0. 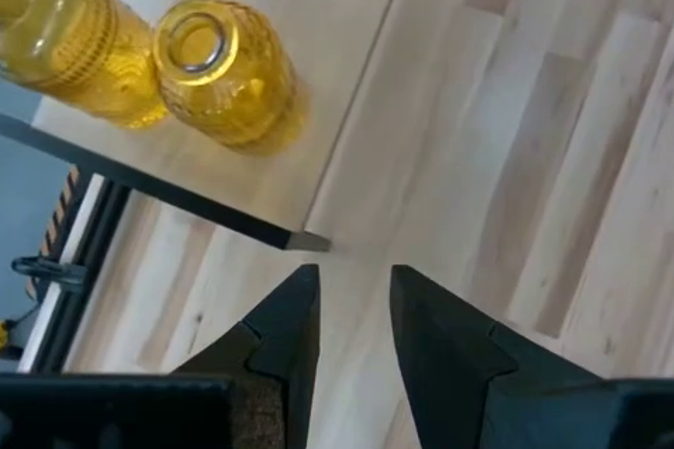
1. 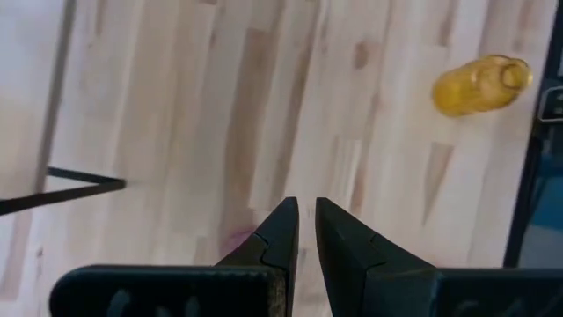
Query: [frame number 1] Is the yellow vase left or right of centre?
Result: Right
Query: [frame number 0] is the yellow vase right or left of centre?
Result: Left
